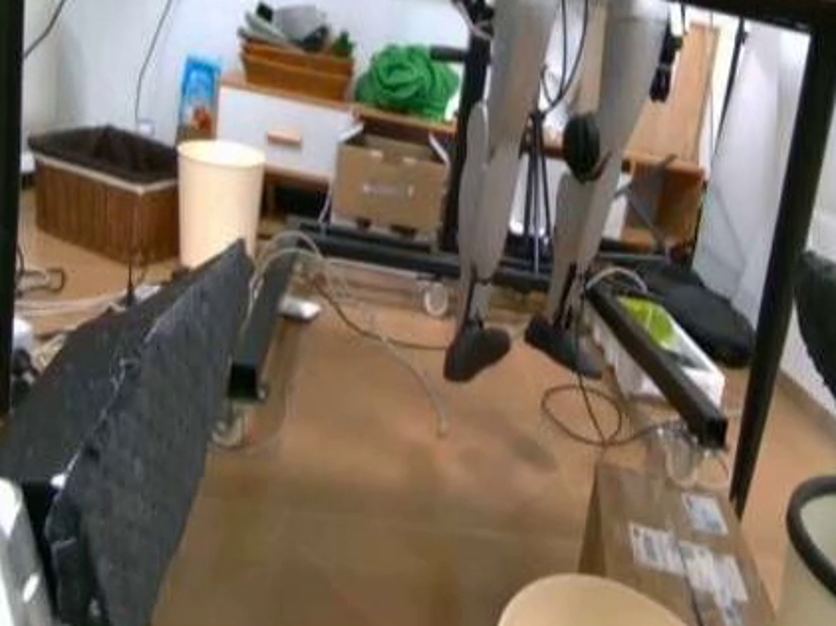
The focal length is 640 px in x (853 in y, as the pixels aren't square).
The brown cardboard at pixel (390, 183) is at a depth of 2162 mm.
